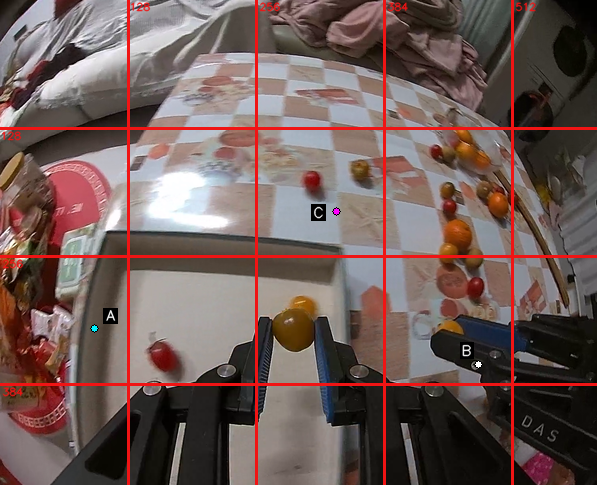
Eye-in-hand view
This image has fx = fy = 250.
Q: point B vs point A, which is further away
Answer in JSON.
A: {"value": "point A"}
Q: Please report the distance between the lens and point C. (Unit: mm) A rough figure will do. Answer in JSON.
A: {"value_mm": 249}
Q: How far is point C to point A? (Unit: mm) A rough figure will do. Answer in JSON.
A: {"value_mm": 259}
